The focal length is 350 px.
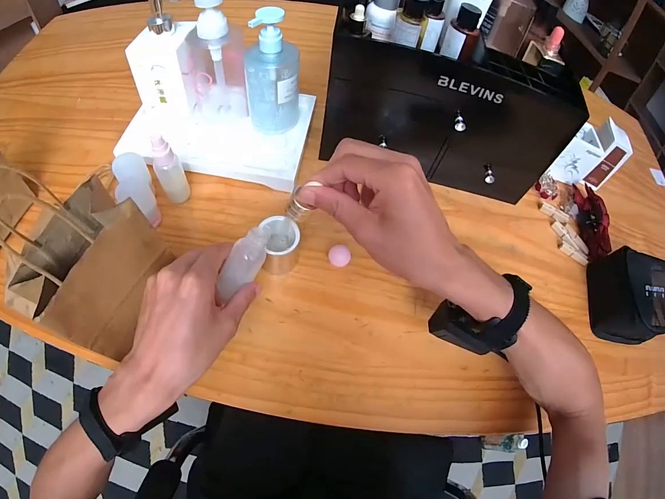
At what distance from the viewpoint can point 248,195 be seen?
412 millimetres

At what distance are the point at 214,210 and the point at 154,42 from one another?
0.736 feet

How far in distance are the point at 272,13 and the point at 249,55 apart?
0.220ft

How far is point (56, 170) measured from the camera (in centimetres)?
39.1

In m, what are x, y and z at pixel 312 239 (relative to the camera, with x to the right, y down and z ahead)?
(-0.023, -0.012, 0.399)

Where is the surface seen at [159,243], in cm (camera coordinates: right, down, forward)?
(-15.2, -0.5, 28.4)

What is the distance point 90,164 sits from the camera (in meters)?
0.405

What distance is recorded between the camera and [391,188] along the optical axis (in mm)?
235

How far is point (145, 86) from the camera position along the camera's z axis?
1.215 feet

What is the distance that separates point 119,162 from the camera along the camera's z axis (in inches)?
12.85

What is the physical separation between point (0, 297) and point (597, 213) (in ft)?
2.822

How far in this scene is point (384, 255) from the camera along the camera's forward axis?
0.254 metres

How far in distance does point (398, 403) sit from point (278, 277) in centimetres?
18.7

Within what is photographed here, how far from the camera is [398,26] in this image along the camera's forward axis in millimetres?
284

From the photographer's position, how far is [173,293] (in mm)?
243

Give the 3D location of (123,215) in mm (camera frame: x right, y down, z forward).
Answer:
(-153, -25, 225)
